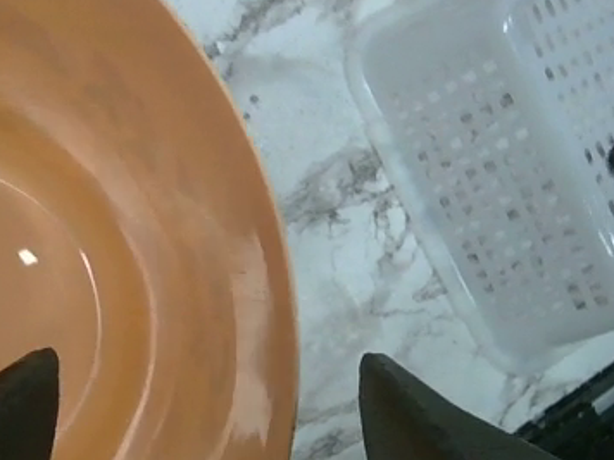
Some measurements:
From the fingertips, how far forward (along the gripper axis) is the white perforated basket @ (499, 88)? (Unit: centimeters) Round it. Number only.
23

Which way should the end effector shift to line up with the white perforated basket, left or right?
right

